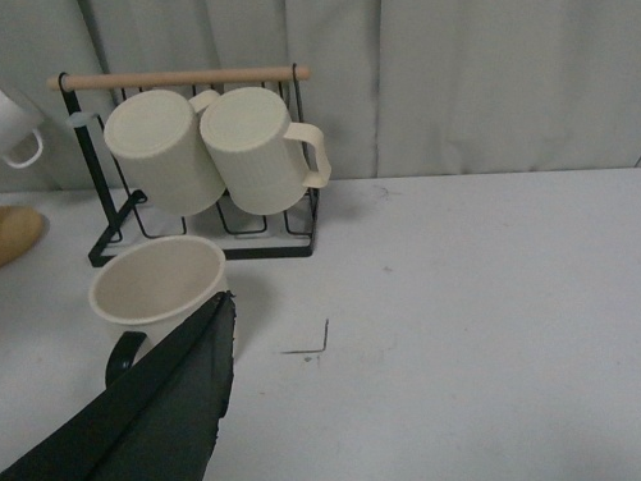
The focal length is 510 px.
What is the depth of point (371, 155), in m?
0.616
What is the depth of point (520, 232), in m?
0.540
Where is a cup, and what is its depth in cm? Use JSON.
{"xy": [156, 282], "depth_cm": 40.9}
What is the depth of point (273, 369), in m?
0.396
